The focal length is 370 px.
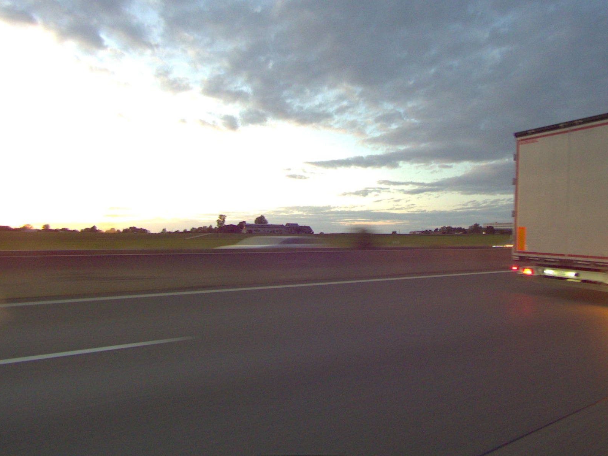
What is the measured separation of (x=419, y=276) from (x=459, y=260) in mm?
3226

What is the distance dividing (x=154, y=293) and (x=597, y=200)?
914cm

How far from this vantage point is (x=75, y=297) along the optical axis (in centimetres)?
779

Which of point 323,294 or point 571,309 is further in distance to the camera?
point 323,294

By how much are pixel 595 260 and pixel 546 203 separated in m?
1.35

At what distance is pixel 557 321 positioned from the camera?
22.4 feet

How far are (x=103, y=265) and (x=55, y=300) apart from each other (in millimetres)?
1294

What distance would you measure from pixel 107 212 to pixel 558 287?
2731 centimetres

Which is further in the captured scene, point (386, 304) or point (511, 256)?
point (511, 256)

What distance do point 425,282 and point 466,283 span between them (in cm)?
124

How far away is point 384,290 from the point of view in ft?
30.4

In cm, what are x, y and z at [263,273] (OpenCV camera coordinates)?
(-112, 122, 1042)

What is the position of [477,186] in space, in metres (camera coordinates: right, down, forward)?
(3.95, -0.90, 8.54)

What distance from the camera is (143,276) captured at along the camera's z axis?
8842mm

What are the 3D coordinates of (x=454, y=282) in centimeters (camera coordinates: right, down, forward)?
(445, 155, 1103)

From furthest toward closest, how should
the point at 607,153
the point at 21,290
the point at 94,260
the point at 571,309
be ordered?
the point at 94,260 > the point at 21,290 > the point at 607,153 > the point at 571,309

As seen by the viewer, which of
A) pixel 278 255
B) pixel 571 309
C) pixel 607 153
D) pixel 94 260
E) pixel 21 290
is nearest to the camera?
pixel 571 309

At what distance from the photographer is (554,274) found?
9817 millimetres

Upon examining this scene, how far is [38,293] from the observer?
7.69 metres

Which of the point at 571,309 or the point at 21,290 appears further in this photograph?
the point at 21,290

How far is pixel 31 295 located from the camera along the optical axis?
25.0ft

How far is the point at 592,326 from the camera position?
6496 millimetres

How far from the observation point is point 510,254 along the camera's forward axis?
26.8 ft
